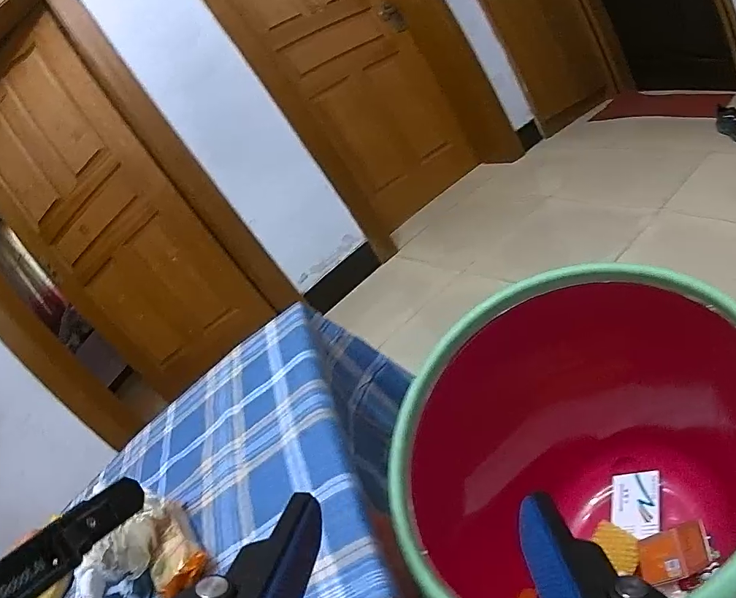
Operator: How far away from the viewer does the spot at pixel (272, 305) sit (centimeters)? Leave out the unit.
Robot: 195
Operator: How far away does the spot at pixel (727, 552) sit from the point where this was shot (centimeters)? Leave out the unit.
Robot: 24
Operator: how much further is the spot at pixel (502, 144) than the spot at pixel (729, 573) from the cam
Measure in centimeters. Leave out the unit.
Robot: 201
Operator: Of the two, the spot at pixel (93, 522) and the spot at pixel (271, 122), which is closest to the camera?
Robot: spot at pixel (93, 522)
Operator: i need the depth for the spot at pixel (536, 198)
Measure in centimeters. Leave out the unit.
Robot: 166
